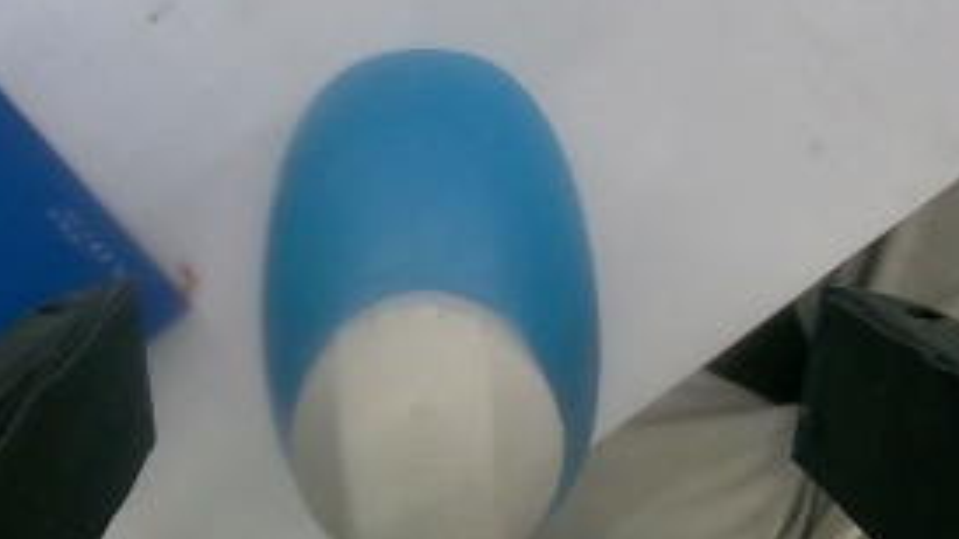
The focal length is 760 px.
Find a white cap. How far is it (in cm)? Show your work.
Position in the image: (428, 442)
Endpoints: (326, 531), (540, 374)
Size in the image = sqrt((540 - 326)^2 + (531 - 374)^2) = 265 px
Actual size: about 3.1 cm
Depth = focal length * actual size / size in the image = 760 * 3.1 / 265 = 8.9 cm
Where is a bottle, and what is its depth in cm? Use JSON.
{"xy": [428, 288], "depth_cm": 9.3}
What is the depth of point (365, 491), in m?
0.083
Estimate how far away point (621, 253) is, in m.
0.275
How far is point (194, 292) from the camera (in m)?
0.285
